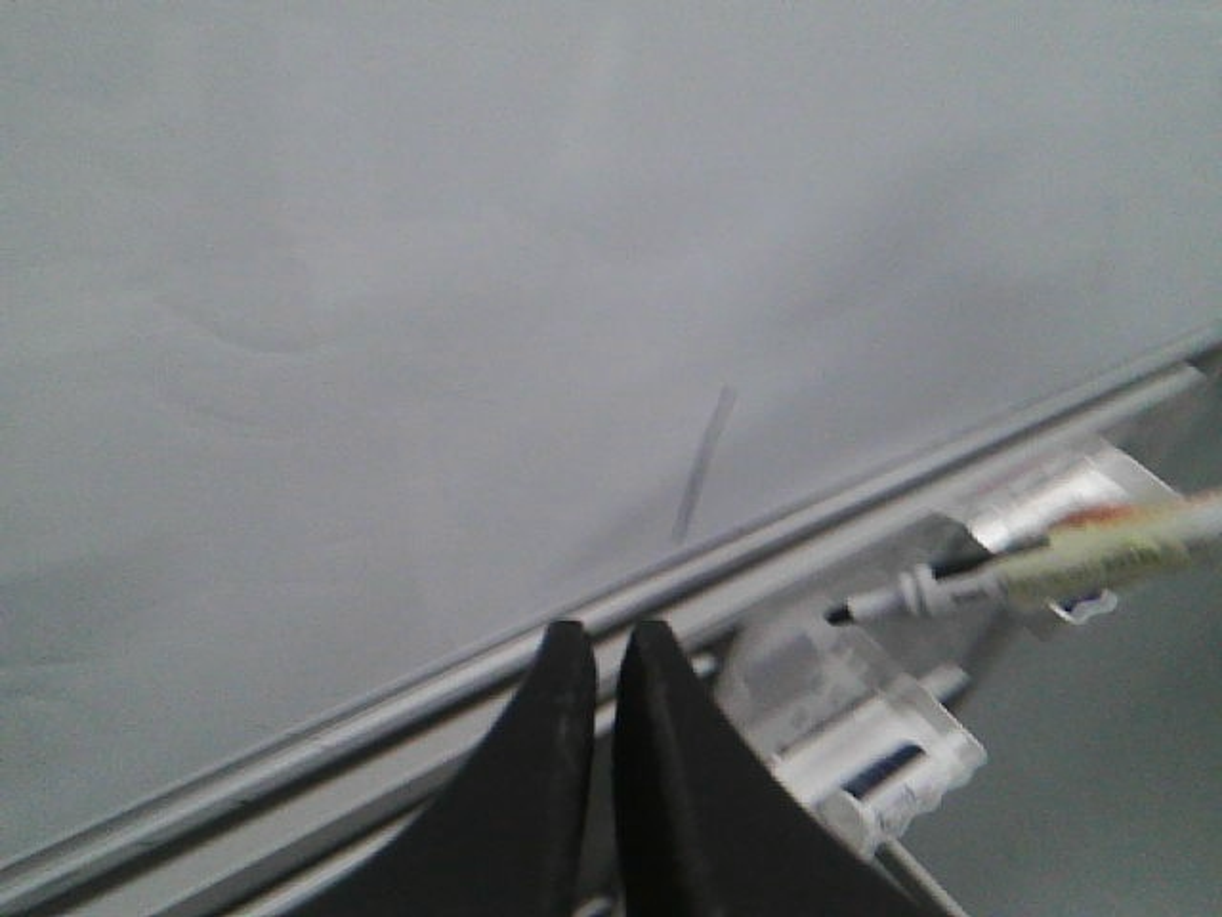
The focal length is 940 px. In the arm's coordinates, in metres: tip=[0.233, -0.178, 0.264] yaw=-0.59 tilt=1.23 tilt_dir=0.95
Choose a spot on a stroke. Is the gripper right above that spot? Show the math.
Stroke: pixel (701, 470)
Where the gripper would land: (609, 688)
Gap right in the picture ≈ 0.049 m
Gap up in the picture ≈ 0.175 m
Picture right, in the arm's axes = (cos(yaw), sin(yaw)) = (cos(-0.59), sin(-0.59)) = (0.831, -0.556)
Picture up, in the arm's axes = (-sin(yaw), cos(yaw)) = (0.556, 0.831)
Move = gap right * picture right + gap up * picture up = 0.049 * (0.831, -0.556) + 0.175 * (0.556, 0.831) = (0.138, 0.118) m
Target = tip + move = (0.233, -0.178) + (0.138, 0.118) = (0.371, -0.060) m
Length of the move = sqrt(0.138^2 + 0.118^2) = 0.182 m
Lined up (within 0.02 m)? 0.182 >= 0.02, so no
